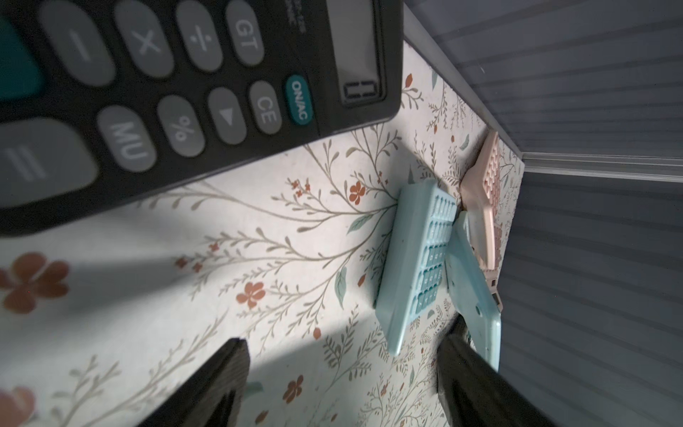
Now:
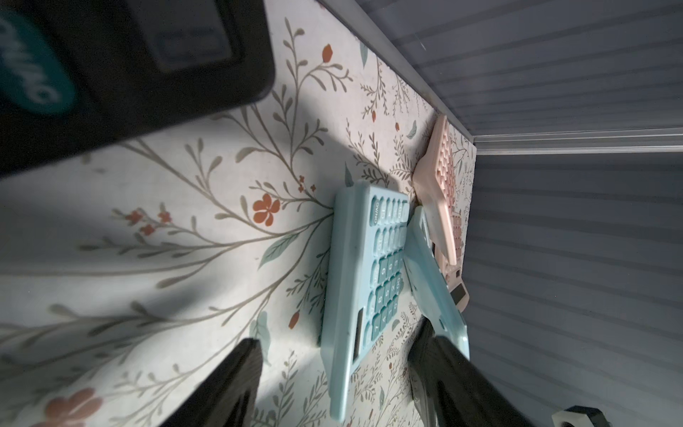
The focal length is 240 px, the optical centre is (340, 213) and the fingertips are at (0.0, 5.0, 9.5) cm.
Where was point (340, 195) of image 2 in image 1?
[404, 190]
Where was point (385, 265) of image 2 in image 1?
[433, 254]
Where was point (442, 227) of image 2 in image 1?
[485, 232]
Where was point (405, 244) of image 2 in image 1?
[449, 241]
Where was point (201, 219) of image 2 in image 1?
[323, 192]
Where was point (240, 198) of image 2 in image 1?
[344, 181]
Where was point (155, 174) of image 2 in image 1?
[307, 159]
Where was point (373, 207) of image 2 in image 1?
[431, 201]
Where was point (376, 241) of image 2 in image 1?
[429, 230]
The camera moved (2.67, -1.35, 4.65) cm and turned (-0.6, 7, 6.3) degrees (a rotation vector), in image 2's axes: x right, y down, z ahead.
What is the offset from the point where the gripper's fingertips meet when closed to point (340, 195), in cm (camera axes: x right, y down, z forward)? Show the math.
Same point in image 1: (404, 190)
Lens distortion: small
Without the rotation = (404, 190) rotated by (0.6, -7, -6.3) degrees = (371, 183)
Parallax in x = 371 - 340 = 31 px
Pixels from centre = 371 - 340 = 31 px
Depth = (focal length * move right - pixels from centre * move ahead) / parallax = (240 * 2.67 - 31 * 4.65) / 31 = (640.8 - 144.15) / 31 = 496.65 / 31 = 16.0 cm
Right of the camera = (x - centre x) * depth / focal length = (340 - 340) * 16.0 / 240 = 0.0 cm
Down from the camera = (y - centre y) * depth / focal length = (195 - 213) * 16.0 / 240 = -1.2 cm
Offset = (right, down, depth) - fingertips = (0.0, -1.2, 16.0) - (0.0, 5.0, 9.5) = (0.0, -6.2, 6.5) cm
Would closing now pinch that exact spot? no
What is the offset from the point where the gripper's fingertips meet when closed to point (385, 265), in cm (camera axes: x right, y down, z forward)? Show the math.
Same point in image 1: (433, 254)
Lens distortion: small
Without the rotation = (433, 254) rotated by (0.6, -7, -6.3) degrees = (404, 241)
Parallax in y = 241 - 265 = -24 px
Pixels from centre = 241 - 213 = 28 px
Depth = (focal length * move down - pixels from centre * move ahead) / parallax = (240 * (-1.35) - 28 * 4.65) / (-24) = (-324 - 130.2) / (-24) = -454.2 / (-24) = 18.9 cm
Right of the camera: about 3.6 cm
Down from the camera: about 3.9 cm
Offset = (right, down, depth) - fingertips = (3.6, 3.9, 18.9) - (0.0, 5.0, 9.5) = (3.6, -1.1, 9.4) cm
Would closing now pinch that exact spot? no
